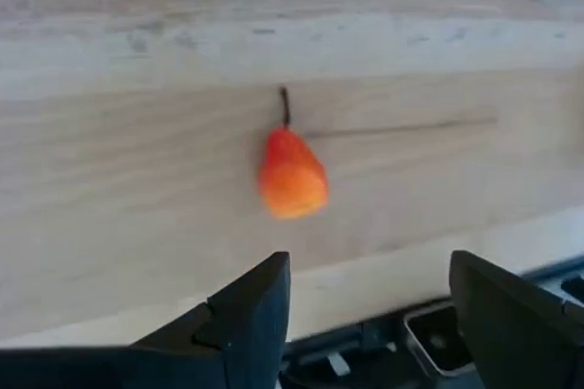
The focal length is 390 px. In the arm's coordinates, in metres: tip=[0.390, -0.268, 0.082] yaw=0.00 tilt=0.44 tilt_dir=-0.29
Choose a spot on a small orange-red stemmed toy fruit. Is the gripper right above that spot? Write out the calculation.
Small orange-red stemmed toy fruit: at (294, 180)
Going straight down, the gripper lands at: (297, 182)
Offset right in the image ≈ -0.001 m
Offset up in the image ≈ 0.000 m
Image right, in the arm's axes = (cos(yaw), sin(yaw)) = (cos(0.00), sin(0.00)) = (1.000, 0.000)
Image up, in the arm's axes = (-sin(yaw), cos(yaw)) = (0.000, 1.000)
Move = offset right * image right + offset up * image up = -0.001 * (1.000, 0.000) + 0.000 * (0.000, 1.000) = (-0.001, 0.000) m
New position = tip + move = (0.390, -0.268) + (-0.001, 0.000) = (0.389, -0.268) m
Length of the move = sqrt((-0.001)^2 + 0.000^2) = 0.001 m
Lined up (within 0.02 m)? 0.001 < 0.02, so yes
